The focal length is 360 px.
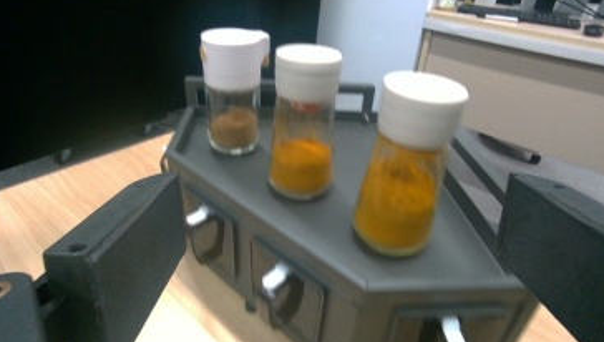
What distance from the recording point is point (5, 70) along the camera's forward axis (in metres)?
1.068

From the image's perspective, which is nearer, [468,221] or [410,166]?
[410,166]

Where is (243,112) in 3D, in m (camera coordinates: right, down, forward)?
(-0.062, -0.063, 0.384)

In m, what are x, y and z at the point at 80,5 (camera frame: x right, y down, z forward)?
(-0.690, -0.516, 1.119)

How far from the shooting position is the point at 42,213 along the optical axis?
0.500m

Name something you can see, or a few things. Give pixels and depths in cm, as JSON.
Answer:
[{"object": "jars", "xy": [409, 163], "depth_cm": 24.0}, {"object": "drawer handles", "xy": [277, 279], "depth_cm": 28.7}]

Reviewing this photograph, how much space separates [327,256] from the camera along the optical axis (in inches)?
10.46

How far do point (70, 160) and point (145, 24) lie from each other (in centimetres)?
79.1

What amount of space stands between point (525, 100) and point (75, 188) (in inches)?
56.93

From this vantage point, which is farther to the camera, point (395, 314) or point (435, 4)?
point (435, 4)

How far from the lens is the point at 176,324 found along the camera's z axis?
0.370 m

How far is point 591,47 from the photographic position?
1127mm

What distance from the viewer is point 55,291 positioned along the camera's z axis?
0.064m

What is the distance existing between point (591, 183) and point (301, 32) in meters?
1.718

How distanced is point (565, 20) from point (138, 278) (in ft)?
5.867

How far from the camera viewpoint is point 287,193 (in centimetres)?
33.7

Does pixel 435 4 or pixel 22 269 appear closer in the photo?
pixel 22 269

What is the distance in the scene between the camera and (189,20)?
1382mm
